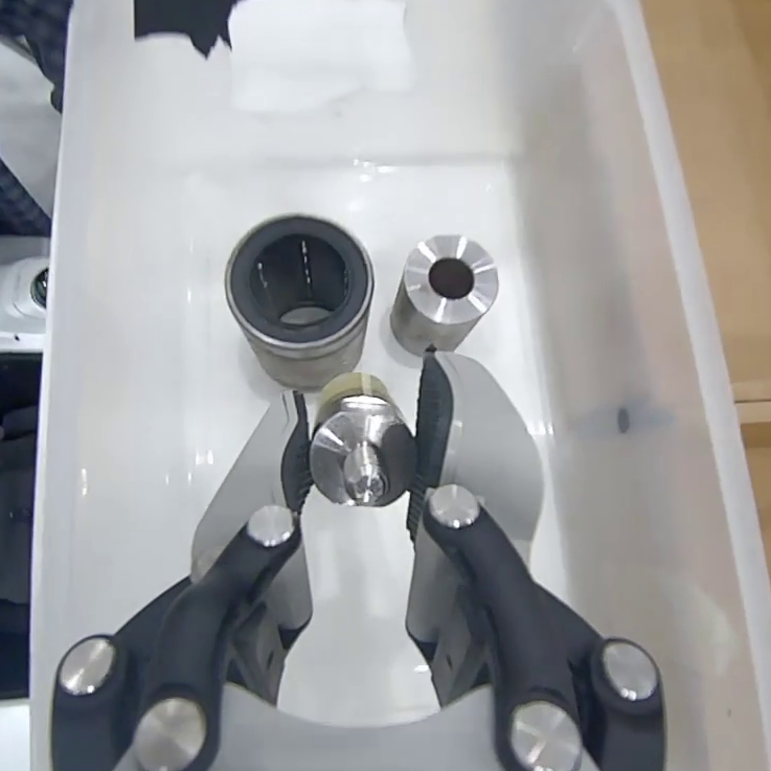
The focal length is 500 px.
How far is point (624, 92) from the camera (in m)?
0.171
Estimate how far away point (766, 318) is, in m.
0.252
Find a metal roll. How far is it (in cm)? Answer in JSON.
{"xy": [297, 277], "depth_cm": 20.0}
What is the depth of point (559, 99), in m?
0.214
